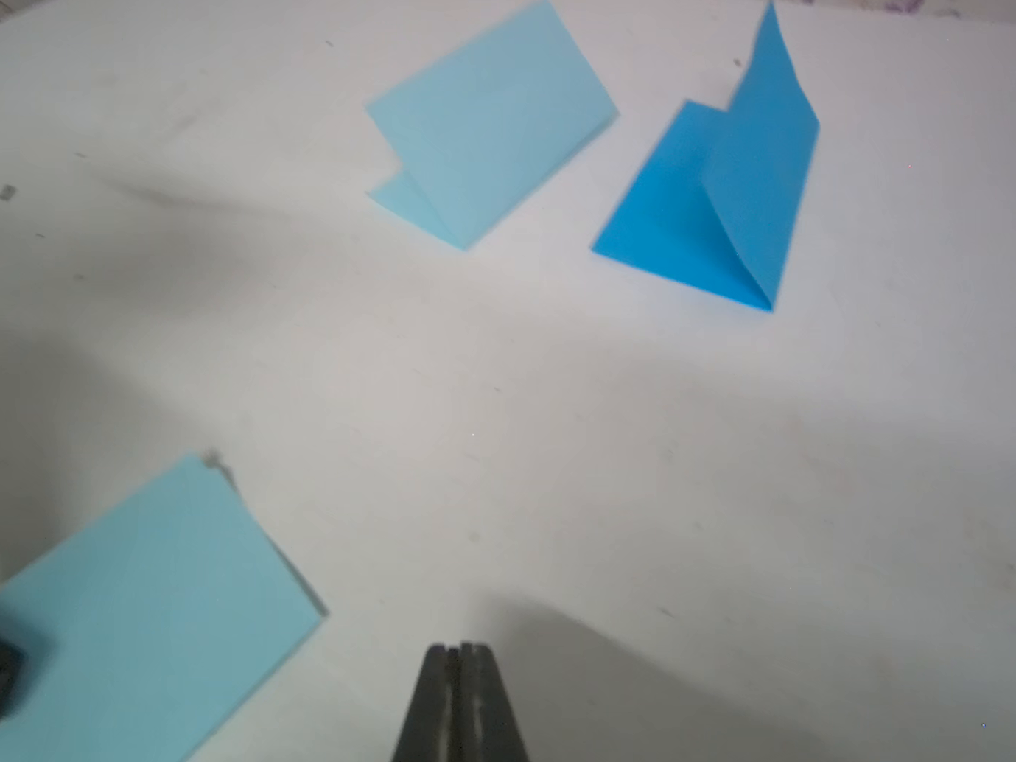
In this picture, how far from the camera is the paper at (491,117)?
21.0 cm.
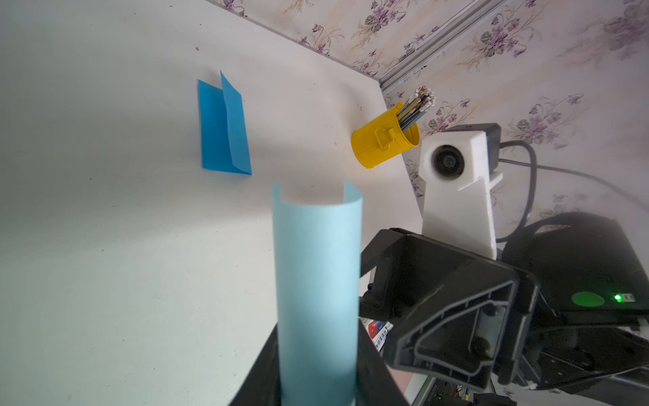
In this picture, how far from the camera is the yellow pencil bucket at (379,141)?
47.1 cm.
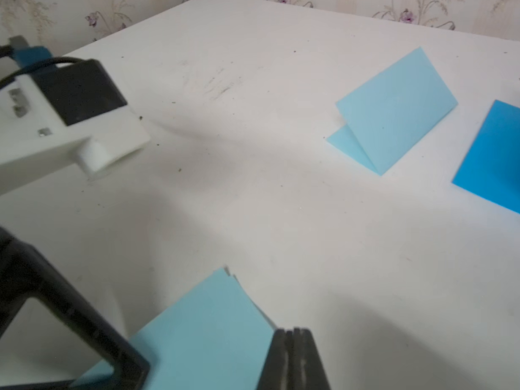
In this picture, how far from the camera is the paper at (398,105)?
23.6 cm.
